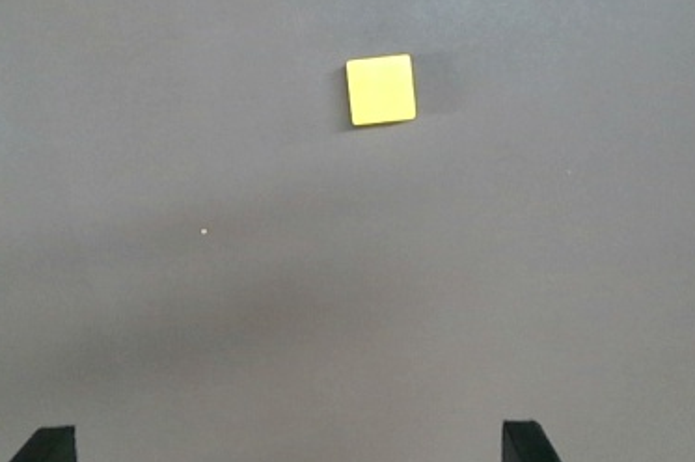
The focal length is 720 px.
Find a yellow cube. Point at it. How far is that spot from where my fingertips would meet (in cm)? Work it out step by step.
Where the fingertips would meet: at (290, 436), depth ≈ 16.4 cm
Yellow cube: at (377, 79), depth ≈ 55.6 cm
Ahead = object depth − fingertip depth = 55.6 − 16.4 = 39.2 cm
Right of the fingertips ≈ 4.1 cm
Down from the fingertips ≈ -13.3 cm
Distance = √(ahead² + right² + down²) = √(39.2² + 4.1² + (-13.3)²) = 41.6 cm
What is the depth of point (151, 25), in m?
0.596
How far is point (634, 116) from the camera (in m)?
0.591
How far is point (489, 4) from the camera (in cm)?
58.3
